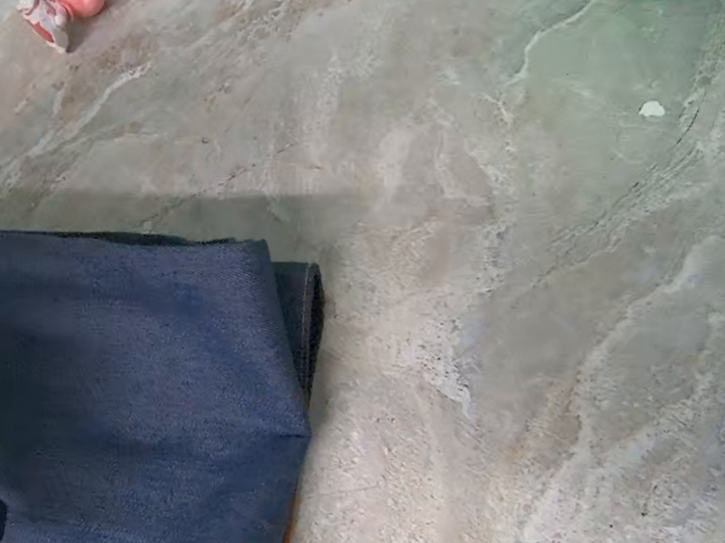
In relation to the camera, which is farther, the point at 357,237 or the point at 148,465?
the point at 357,237

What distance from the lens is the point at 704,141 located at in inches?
11.68

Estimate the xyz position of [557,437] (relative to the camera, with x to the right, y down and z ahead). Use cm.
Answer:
(6.9, 5.9, 26.1)

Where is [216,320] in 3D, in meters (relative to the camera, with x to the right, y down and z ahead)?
(-0.063, 0.020, 0.271)

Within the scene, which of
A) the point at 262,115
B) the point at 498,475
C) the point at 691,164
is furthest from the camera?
the point at 262,115

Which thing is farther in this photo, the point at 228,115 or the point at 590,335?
the point at 228,115

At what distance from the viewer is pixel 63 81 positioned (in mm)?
396

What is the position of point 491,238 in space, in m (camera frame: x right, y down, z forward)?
(0.051, -0.012, 0.298)

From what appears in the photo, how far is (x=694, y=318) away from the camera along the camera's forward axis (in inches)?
10.64

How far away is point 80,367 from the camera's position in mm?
286

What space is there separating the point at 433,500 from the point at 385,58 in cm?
20.3

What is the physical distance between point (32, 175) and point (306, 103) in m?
0.17

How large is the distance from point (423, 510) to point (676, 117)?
180 mm

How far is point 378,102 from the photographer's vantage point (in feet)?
1.11

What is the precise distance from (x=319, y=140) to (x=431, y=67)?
6.1 cm

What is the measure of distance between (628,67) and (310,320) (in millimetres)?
167

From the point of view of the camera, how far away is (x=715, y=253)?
0.28 meters

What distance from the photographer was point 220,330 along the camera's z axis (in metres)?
0.27

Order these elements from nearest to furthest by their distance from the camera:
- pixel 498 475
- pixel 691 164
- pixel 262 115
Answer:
pixel 498 475, pixel 691 164, pixel 262 115

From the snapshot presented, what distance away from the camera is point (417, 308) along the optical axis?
0.956 ft

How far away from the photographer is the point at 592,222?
0.29 meters

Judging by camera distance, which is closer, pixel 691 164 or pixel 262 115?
pixel 691 164

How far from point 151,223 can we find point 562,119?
0.20m
